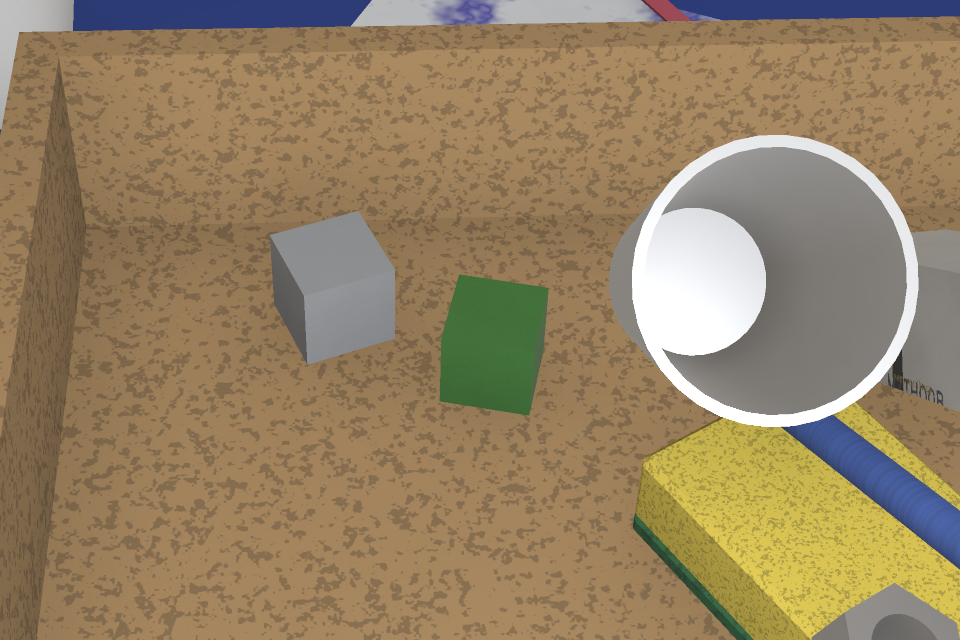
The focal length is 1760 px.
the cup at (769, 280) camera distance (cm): 53.2
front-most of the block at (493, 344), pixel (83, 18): block at (493, 344)
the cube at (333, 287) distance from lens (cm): 54.6
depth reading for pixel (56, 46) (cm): 56.0
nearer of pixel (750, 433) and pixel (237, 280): pixel (750, 433)
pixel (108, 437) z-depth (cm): 53.9
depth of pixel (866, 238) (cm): 45.8
